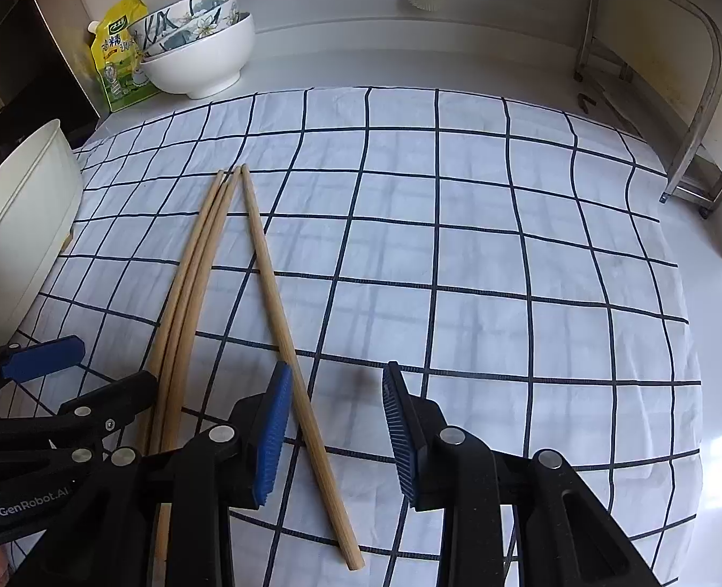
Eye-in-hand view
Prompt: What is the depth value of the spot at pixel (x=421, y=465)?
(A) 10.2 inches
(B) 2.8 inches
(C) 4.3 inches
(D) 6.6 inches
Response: (B) 2.8 inches

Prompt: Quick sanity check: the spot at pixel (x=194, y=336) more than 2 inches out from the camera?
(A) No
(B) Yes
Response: (B) Yes

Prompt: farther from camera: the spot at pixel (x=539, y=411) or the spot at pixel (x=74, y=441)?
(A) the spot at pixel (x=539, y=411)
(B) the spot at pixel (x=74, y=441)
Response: (A) the spot at pixel (x=539, y=411)

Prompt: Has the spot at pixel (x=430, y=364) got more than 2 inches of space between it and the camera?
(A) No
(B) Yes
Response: (B) Yes

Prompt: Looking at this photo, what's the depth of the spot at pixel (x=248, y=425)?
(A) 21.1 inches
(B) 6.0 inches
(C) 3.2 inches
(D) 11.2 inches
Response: (C) 3.2 inches

